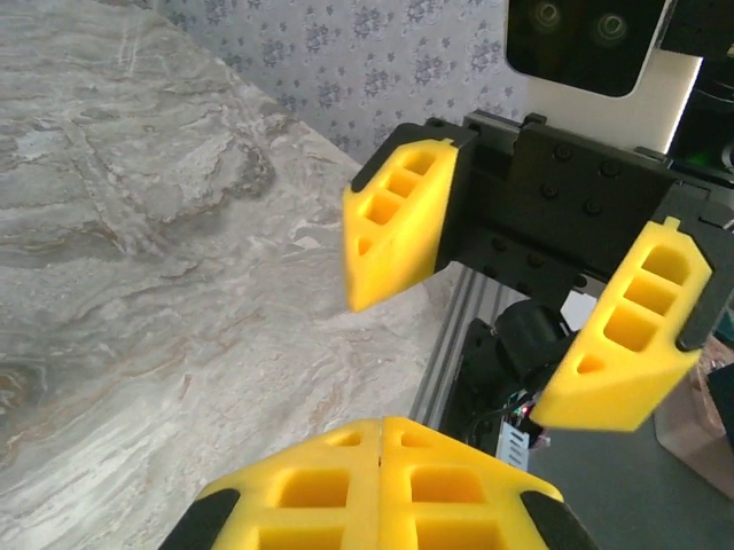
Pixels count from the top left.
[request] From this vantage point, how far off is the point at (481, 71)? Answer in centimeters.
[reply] Approximately 62.5 centimeters.
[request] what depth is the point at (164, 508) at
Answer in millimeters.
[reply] Approximately 319 millimeters.
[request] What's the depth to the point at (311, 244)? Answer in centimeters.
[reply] Approximately 56.0 centimeters.
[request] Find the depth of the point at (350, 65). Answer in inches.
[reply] Approximately 27.1 inches.
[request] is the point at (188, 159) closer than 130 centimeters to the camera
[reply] Yes.
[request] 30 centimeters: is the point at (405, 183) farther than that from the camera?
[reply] No.
